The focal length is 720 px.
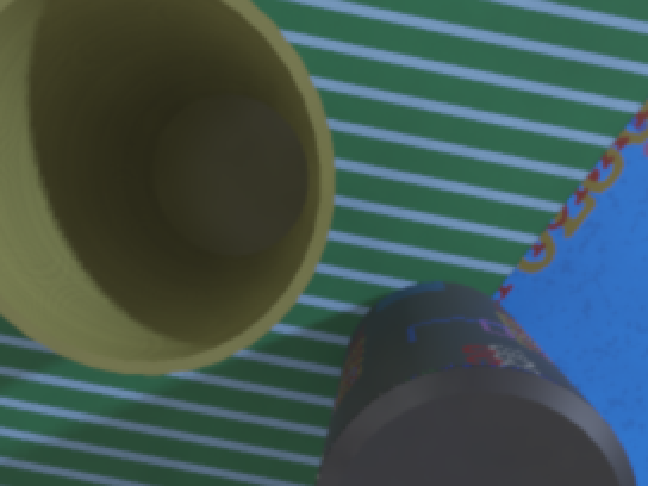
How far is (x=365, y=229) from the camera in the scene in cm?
25.2

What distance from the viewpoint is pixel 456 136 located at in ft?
0.81

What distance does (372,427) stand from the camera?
0.437 feet

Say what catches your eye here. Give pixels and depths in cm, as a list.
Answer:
- can (468, 484): 13.2 cm
- cup (132, 163): 23.7 cm

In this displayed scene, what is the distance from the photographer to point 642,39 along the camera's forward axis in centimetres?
23.9

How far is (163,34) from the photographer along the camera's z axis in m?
0.19

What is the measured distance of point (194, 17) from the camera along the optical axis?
6.81 inches
